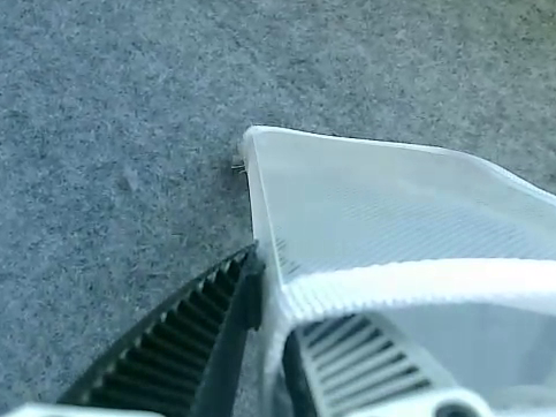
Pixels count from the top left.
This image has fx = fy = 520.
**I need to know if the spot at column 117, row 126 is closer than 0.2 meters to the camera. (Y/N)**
N

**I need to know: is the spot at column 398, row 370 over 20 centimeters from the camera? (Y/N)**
N

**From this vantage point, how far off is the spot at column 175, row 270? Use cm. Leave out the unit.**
28.2

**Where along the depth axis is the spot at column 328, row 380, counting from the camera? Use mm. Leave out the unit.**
89

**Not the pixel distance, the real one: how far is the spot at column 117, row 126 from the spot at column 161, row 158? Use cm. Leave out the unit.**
3.4

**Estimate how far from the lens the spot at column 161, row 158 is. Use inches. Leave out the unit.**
11.9

